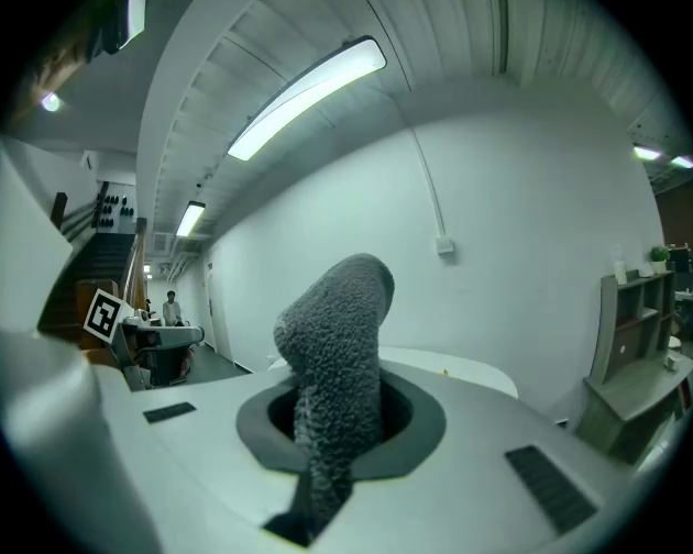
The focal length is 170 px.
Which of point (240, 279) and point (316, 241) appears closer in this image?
point (316, 241)

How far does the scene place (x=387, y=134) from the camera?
3.100 ft

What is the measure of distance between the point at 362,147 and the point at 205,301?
403.6 cm

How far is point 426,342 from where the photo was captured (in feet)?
2.938

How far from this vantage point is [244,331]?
78.46 inches

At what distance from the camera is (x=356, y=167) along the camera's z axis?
42.54 inches

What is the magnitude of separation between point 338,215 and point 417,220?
560 mm

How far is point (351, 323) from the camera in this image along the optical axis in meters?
0.074

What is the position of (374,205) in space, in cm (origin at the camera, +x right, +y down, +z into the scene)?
(18.5, -47.3, 103.2)

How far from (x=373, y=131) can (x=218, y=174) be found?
5.655ft

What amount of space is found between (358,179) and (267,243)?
1107mm

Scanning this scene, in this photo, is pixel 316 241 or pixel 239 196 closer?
pixel 316 241

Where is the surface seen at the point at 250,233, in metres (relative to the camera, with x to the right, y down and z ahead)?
(-1.171, -0.531, 1.818)

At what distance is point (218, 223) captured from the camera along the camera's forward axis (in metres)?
2.450

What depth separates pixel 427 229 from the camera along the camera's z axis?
87.8 cm

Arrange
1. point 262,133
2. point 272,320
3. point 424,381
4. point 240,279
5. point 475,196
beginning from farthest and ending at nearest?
point 240,279 → point 272,320 → point 262,133 → point 475,196 → point 424,381

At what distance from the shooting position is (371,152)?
3.343 feet

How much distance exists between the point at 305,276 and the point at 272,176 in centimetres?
124.6

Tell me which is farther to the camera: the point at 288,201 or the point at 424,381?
the point at 288,201

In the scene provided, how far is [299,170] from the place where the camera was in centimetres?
137.0

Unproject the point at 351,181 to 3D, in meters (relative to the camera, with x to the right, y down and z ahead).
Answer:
(0.038, -0.692, 1.108)

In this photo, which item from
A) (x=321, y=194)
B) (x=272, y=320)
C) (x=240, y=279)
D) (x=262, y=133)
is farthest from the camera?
(x=240, y=279)

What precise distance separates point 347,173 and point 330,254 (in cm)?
63.1
